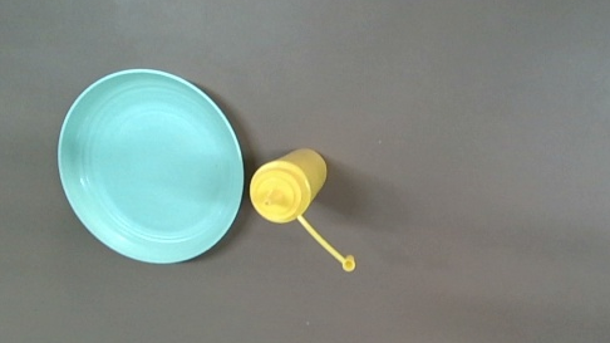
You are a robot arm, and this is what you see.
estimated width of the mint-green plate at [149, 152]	20 cm
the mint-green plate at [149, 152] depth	51 cm
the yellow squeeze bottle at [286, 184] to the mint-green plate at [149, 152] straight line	23 cm
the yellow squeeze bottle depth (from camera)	36 cm
